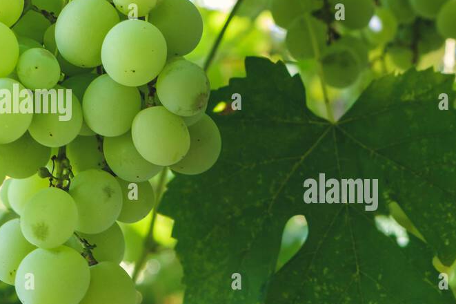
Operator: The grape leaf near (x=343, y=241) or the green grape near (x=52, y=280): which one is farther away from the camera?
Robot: The grape leaf.
